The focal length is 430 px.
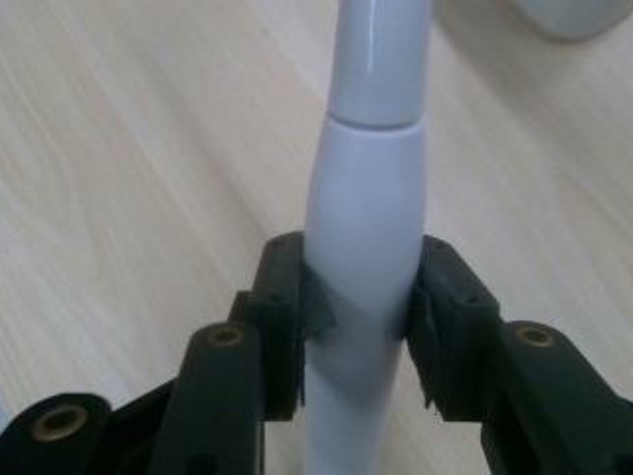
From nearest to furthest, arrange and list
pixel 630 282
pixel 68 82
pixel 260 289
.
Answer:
pixel 260 289, pixel 630 282, pixel 68 82

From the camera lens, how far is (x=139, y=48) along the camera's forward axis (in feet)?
0.690

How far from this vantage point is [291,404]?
2.91 inches

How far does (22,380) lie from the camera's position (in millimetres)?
186

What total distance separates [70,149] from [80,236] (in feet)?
0.141

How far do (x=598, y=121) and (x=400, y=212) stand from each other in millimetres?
172

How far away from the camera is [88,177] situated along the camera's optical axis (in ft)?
0.657

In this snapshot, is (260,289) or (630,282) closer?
(260,289)

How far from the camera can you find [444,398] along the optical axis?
0.078 metres

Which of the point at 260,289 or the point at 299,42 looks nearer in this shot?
the point at 260,289

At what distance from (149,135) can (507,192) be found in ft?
0.550

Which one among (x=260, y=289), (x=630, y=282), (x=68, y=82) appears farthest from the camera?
(x=68, y=82)

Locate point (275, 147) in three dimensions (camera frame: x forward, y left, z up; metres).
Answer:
(0.200, 0.019, 0.042)

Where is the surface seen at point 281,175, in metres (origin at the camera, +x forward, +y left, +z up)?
(0.197, 0.016, 0.029)

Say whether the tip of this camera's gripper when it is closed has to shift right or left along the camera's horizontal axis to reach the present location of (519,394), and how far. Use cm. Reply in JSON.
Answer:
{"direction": "right", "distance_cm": 2.1}

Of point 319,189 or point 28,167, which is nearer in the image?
point 319,189

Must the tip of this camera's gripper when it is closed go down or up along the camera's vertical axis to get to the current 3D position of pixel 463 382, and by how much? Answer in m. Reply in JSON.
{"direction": "down", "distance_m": 0.019}

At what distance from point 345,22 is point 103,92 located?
0.581 feet

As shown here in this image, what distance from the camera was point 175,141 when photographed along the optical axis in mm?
202

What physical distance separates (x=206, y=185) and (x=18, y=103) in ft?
0.342

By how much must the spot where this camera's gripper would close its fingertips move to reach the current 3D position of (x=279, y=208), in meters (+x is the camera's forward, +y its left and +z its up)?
(0.082, 0.025, 0.019)

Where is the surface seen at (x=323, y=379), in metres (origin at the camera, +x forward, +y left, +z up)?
(0.098, -0.002, -0.032)

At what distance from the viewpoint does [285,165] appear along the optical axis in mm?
198

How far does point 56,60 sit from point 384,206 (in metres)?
0.211

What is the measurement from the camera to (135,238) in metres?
0.195

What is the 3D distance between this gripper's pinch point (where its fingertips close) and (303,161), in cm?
9.6

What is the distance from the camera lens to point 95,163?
20.1 cm
